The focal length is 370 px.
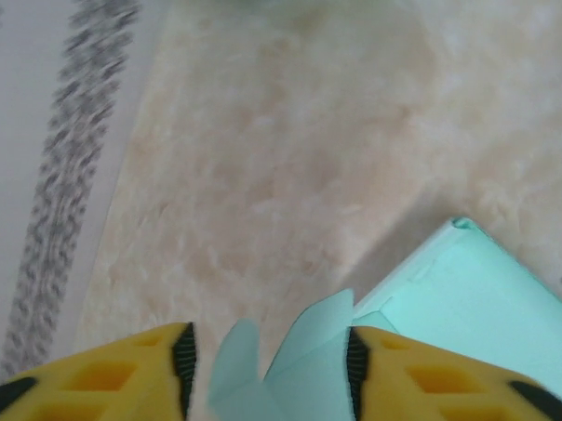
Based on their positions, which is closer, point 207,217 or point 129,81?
point 207,217

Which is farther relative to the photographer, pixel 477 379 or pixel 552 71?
pixel 552 71

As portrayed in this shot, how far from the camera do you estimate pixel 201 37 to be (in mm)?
414

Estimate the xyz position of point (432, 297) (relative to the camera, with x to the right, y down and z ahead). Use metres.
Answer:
(0.112, 0.065, 0.274)

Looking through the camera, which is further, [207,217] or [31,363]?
[31,363]

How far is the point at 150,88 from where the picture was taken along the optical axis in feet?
1.548

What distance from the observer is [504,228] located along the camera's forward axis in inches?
9.72

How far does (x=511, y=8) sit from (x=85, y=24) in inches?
15.99

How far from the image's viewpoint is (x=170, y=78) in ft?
1.466

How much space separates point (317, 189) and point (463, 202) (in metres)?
0.119

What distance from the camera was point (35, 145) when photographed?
1.371 feet

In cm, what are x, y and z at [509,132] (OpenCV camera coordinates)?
(15.1, -5.2, 24.4)

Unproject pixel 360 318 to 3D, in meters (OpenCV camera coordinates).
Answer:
(0.061, 0.083, 0.285)

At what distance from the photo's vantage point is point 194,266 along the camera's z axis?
42.7 centimetres

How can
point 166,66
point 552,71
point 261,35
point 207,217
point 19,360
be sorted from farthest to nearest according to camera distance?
point 19,360
point 166,66
point 207,217
point 261,35
point 552,71

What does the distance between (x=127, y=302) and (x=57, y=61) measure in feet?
1.048

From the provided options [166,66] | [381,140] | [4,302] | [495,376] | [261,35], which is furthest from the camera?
[4,302]

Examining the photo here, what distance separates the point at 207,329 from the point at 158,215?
0.514ft

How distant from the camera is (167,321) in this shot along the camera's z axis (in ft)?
1.499

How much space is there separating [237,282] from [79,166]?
0.269 meters

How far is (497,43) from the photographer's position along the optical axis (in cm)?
24.7

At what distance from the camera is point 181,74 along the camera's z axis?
0.435 m

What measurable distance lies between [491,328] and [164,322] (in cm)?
36.6
